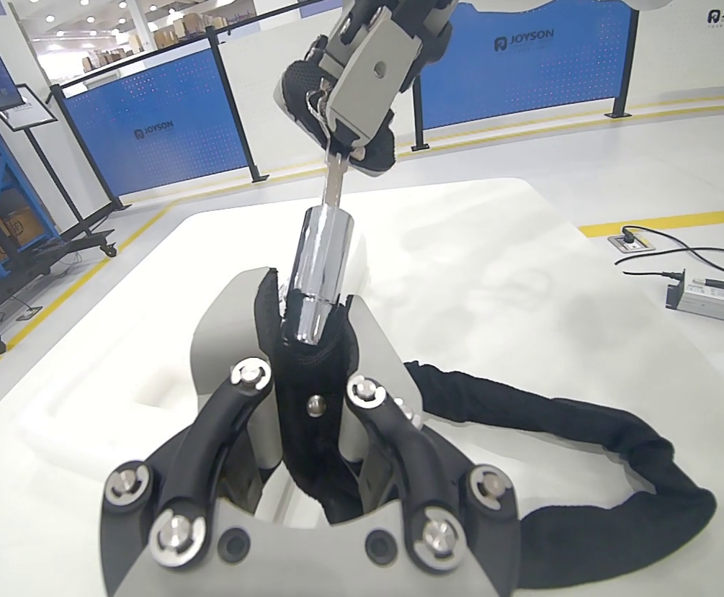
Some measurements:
- How far is it from the desk at pixel 482,241 over to the lock cylinder at pixel 323,244? Reply in plain English.
- It's about 0.36 m.
- Give me the depth of the key at pixel 335,180. Reply in plain English.
- It's roughly 0.14 m from the lens.
- Camera-wise, the desk at pixel 482,241 or the lock cylinder at pixel 323,244, which is closer? Reply in plain English.
- Going with the lock cylinder.
